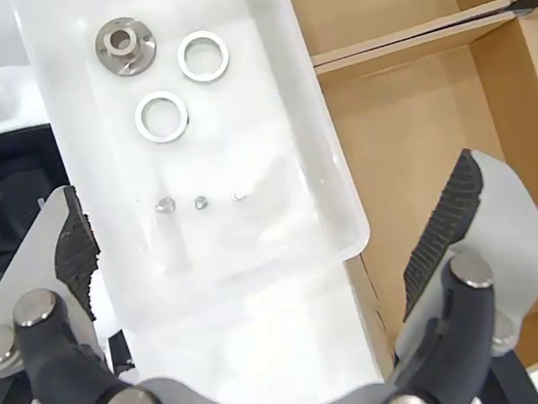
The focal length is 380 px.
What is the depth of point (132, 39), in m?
0.341
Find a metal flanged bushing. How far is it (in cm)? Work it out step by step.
Pixel: (125, 42)
Edge pixels: (125, 17), (125, 76)
Apparent size = 76 − 17 = 59 px
Actual size ≈ 5.3 cm
Depth = focal length × actual size / apparent size = 380 × 5.3 / 59 = 34.1 cm
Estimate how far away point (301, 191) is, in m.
0.377
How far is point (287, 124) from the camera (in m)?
0.376
